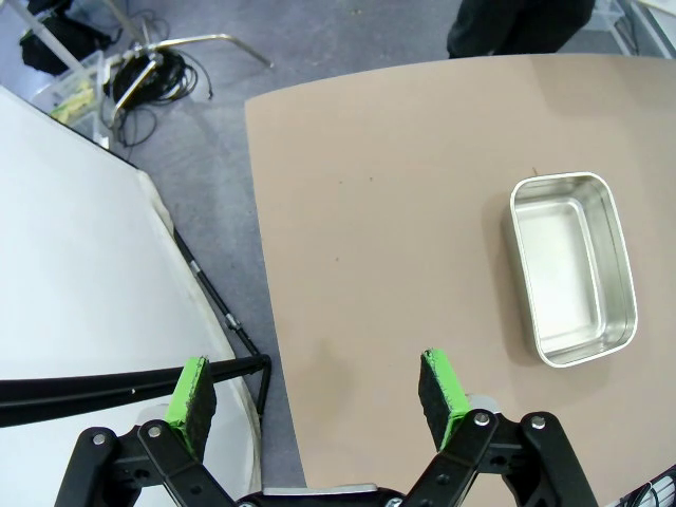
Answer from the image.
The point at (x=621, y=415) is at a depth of 32.8 centimetres.
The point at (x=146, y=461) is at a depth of 8.5 centimetres.
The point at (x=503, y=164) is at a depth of 39.9 centimetres.
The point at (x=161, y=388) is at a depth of 56.5 centimetres.
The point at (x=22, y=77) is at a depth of 175.2 centimetres.
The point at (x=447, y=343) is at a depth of 37.2 centimetres.
